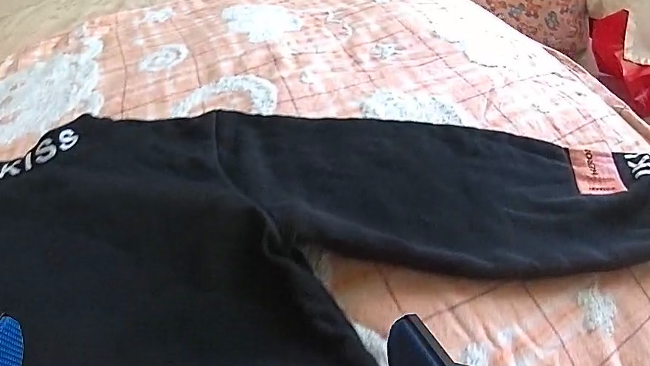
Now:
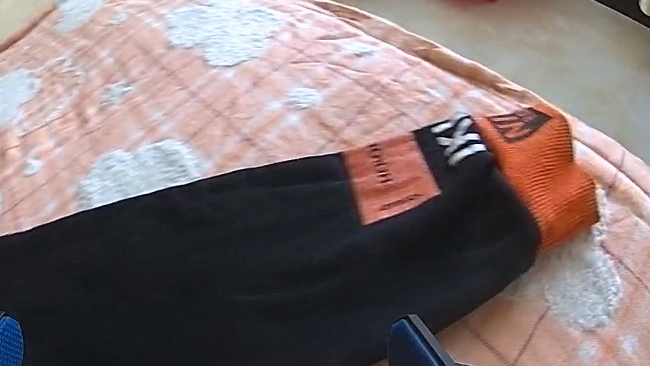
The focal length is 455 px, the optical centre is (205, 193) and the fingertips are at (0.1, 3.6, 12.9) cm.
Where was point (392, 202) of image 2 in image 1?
[597, 187]
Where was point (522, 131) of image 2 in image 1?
out of view
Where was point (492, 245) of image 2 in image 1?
out of view
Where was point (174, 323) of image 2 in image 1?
[457, 208]
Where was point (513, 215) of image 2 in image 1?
out of view
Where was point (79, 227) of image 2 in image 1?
[371, 128]
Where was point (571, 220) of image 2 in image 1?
out of view
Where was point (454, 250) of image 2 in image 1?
[630, 225]
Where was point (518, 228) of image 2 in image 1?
out of view
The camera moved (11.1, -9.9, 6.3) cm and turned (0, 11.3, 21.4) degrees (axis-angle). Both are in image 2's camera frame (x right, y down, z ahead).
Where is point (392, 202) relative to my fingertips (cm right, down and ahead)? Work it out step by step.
In image 1: (597, 187)
Lens distortion: too large to triangulate
Depth by eye ≈ 21.3 cm
Right of the camera ≈ 9.3 cm
Down from the camera ≈ 0.4 cm
Offset = (right, down, depth) − fingertips = (9.3, 0.4, 21.3) − (0.1, 3.6, 12.9) = (9.2, -3.2, 8.4) cm
Would the fingertips close on that exact spot? no
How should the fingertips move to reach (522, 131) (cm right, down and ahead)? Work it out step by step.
In image 1: out of view, so can't triangulate
Depth by eye ≈ 18.8 cm
Right of the camera ≈ 16.1 cm
Down from the camera ≈ -3.2 cm
Offset = (right, down, depth) − fingertips = (16.1, -3.2, 18.8) − (0.1, 3.6, 12.9) = (16.0, -6.8, 5.9) cm
Would the fingertips close on that exact spot? no
